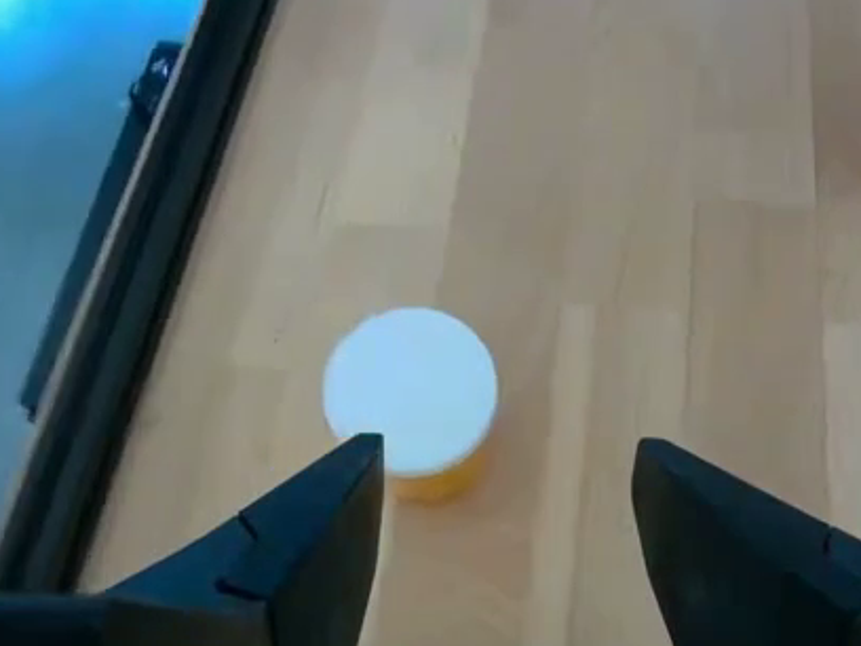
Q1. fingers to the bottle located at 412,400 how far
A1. Approximately 2.6 inches.

